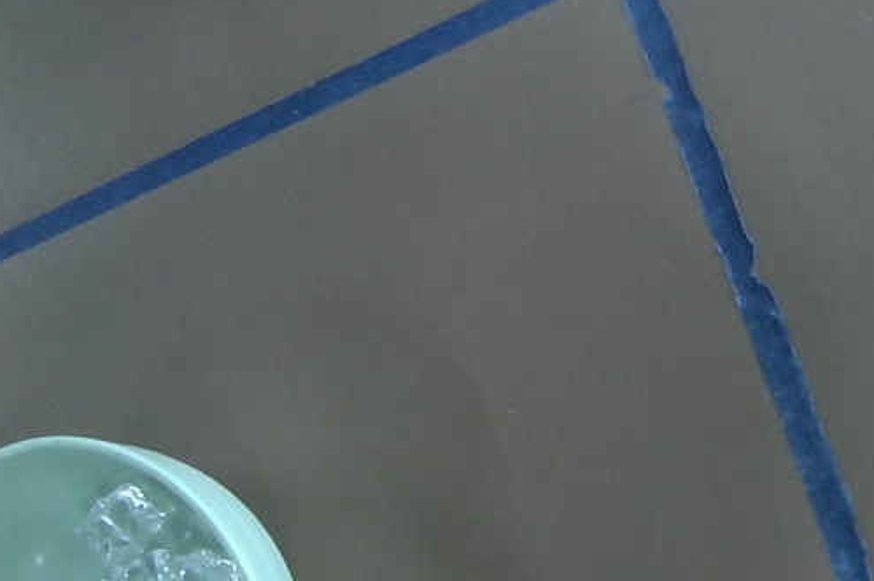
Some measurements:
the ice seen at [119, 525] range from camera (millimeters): 271
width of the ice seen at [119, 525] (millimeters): 25
